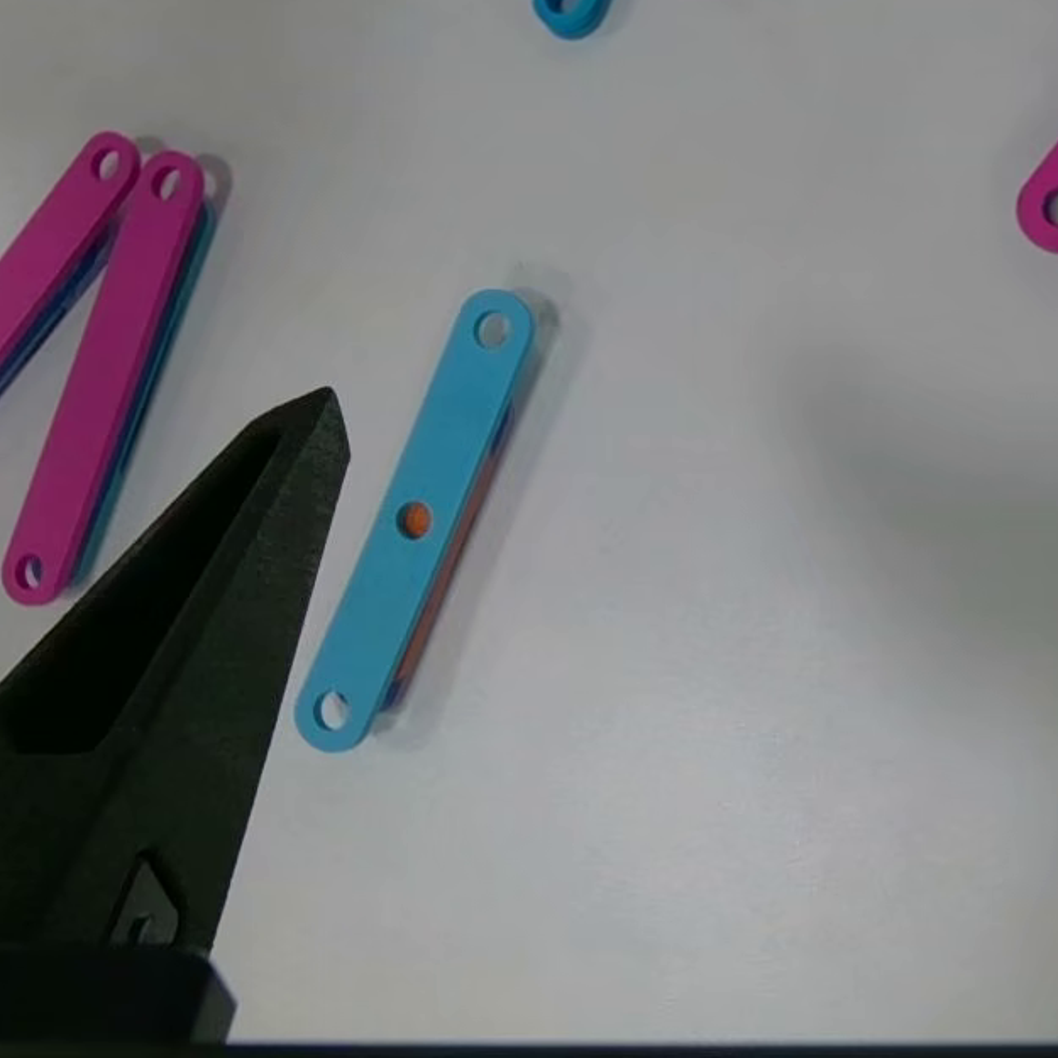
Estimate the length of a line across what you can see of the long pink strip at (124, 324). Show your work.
Real size ≈ 12.8 cm
Edge pixels: (28, 603), (183, 155)
Size in pixels = √((183 - 28)² + (603 - 155)²) = 474 px
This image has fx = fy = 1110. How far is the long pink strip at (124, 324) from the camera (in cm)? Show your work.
Depth = focal length × real size / size in pixels = 1110 × 12.8 / 474 = 30.0 cm
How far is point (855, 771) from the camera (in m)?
0.24
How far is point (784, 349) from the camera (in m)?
0.26
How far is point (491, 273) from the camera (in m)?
0.28
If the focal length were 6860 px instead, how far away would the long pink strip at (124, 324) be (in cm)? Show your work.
Depth = focal length × real size / size in pixels = 6860 × 12.8 / 474 = 185.2 cm
